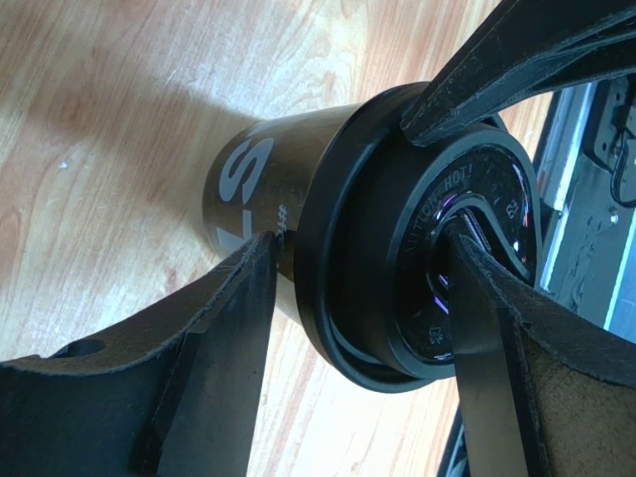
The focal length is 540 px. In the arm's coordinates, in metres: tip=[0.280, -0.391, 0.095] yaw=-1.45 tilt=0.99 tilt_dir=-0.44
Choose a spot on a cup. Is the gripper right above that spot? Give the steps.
Cup: pixel (242, 171)
Going straight down, the gripper lands at: (360, 251)
Error right in the picture ≈ -0.012 m
Error up in the picture ≈ 0.020 m
Picture right, in the arm's axes = (cos(yaw), sin(yaw)) = (cos(-1.45), sin(-1.45)) = (0.121, -0.993)
Picture up, in the arm's axes = (-sin(yaw), cos(yaw)) = (0.993, 0.121)
Move = error right * picture right + error up * picture up = -0.012 * (0.121, -0.993) + 0.020 * (0.993, 0.121) = (0.018, 0.014) m
Target = tip + move = (0.280, -0.391) + (0.018, 0.014) = (0.298, -0.377) m
Distance to move = sqrt(0.018^2 + 0.014^2) = 0.023 m
Lined up (within 0.02 m)? 0.023 >= 0.02, so no
